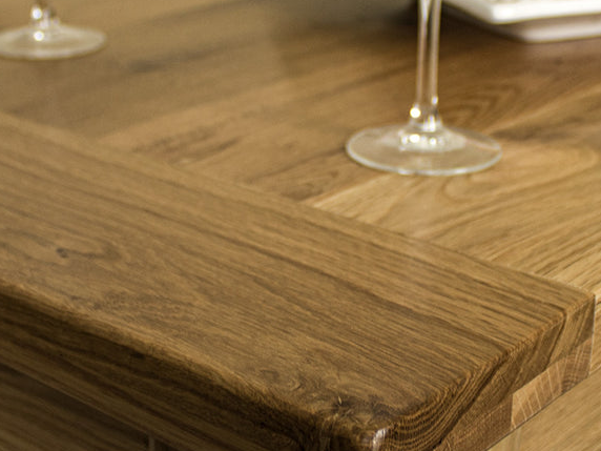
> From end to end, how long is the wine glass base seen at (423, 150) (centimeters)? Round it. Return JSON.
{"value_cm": 7}
